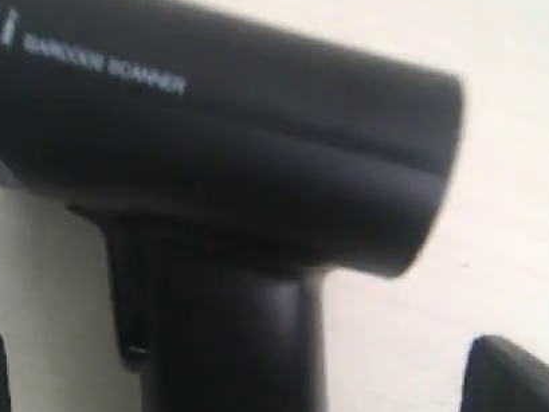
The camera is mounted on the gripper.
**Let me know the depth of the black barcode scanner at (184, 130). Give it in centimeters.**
It's 10.5 centimeters away.

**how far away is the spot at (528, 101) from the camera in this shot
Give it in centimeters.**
That's 16.9 centimeters.

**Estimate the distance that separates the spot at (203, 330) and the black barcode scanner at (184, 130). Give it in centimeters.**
That's roughly 4.1 centimeters.

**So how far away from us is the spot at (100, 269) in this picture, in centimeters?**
That's 15.7 centimeters.

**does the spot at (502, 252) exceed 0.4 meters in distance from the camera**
No.

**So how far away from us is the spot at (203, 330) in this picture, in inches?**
Roughly 4.9 inches from the viewpoint.

